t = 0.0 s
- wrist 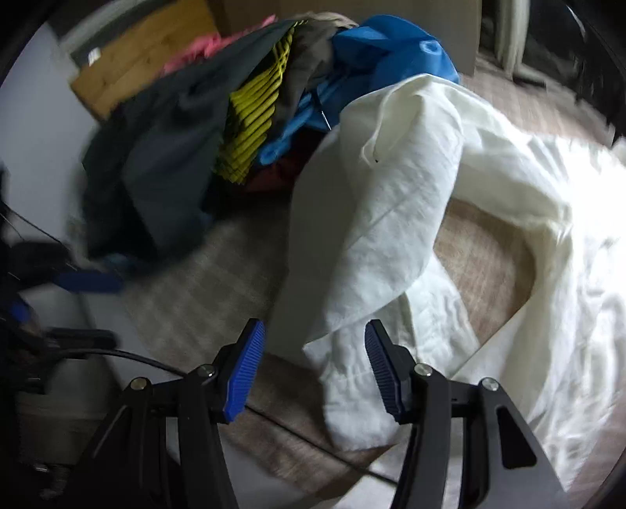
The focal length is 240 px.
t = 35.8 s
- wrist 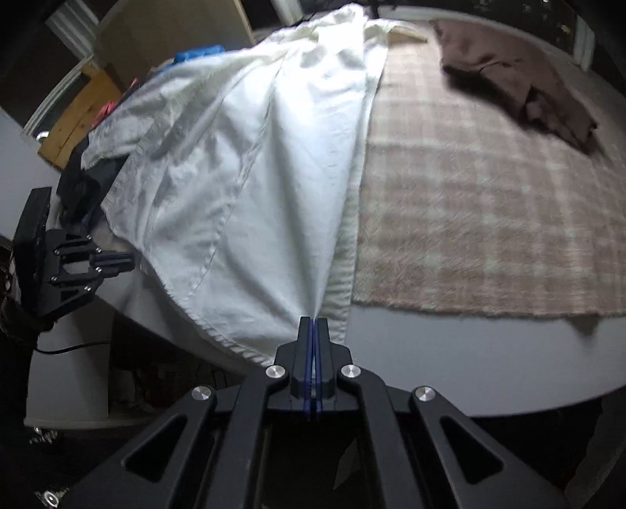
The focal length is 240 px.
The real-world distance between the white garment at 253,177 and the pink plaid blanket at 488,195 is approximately 7 inches.
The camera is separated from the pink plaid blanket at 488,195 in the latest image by 5 inches.
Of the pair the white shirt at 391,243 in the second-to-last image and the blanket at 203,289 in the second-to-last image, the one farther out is the blanket.
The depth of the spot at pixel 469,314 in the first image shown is 5 inches.
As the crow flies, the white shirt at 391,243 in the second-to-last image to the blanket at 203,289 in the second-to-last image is 6 inches.
